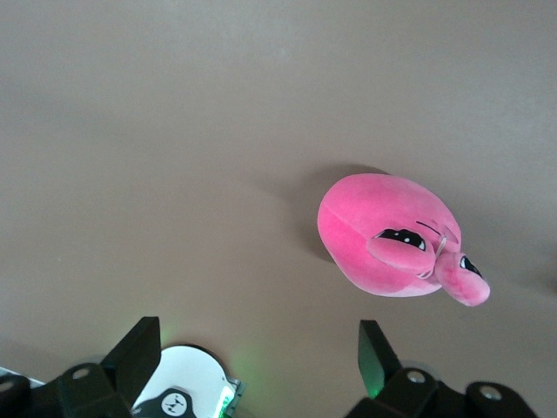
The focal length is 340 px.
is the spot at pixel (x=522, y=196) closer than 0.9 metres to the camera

Yes.

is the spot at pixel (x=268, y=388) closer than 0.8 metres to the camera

Yes.

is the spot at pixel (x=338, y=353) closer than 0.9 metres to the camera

Yes.

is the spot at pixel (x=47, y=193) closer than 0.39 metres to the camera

No.

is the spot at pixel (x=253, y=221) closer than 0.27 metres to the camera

No.

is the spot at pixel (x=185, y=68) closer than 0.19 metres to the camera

No.

